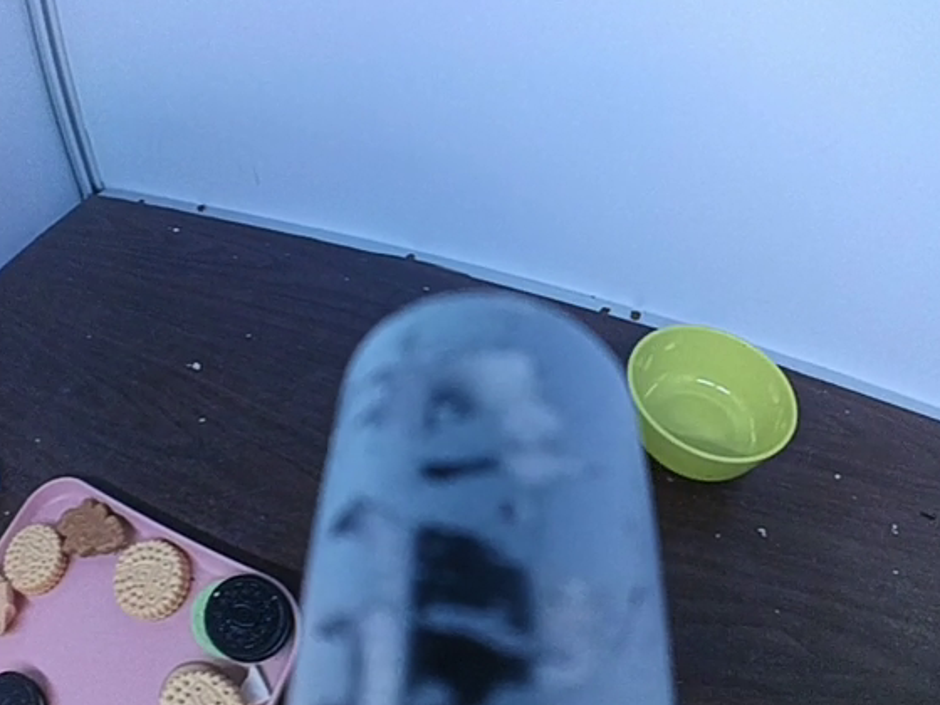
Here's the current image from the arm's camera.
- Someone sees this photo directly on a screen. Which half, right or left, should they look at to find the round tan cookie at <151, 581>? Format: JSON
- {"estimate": "left"}
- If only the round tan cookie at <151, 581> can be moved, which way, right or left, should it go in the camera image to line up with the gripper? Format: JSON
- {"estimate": "right"}
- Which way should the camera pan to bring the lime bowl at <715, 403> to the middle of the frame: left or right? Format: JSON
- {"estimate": "right"}
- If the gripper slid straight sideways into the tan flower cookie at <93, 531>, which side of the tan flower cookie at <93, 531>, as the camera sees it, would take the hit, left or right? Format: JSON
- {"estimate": "right"}
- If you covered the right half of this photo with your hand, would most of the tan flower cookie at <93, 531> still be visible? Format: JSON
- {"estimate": "yes"}
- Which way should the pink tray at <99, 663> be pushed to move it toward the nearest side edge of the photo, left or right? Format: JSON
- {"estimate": "left"}
